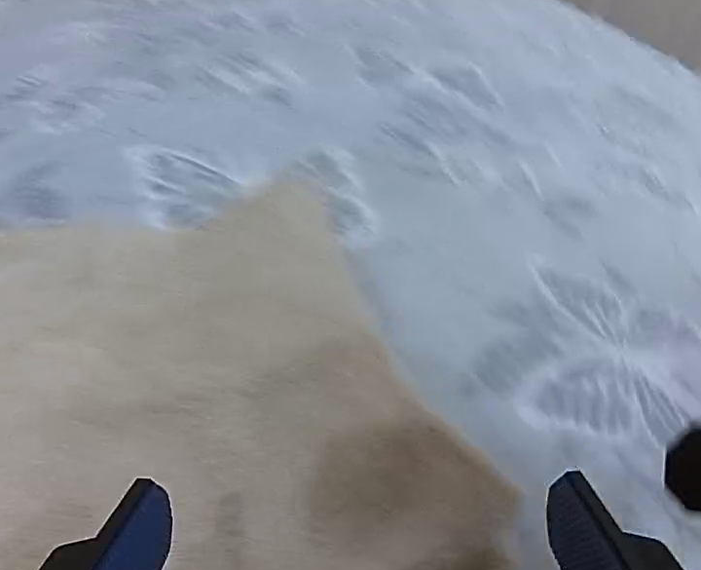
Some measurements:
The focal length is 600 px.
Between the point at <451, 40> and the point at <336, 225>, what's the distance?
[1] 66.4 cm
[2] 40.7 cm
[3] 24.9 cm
[2] 40.7 cm

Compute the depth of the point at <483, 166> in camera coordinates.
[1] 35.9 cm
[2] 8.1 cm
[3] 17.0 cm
[1] 35.9 cm

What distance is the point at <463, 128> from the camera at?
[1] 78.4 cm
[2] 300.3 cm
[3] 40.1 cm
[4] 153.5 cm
[3] 40.1 cm

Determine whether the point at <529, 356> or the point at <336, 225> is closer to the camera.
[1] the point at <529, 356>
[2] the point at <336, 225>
[1] the point at <529, 356>

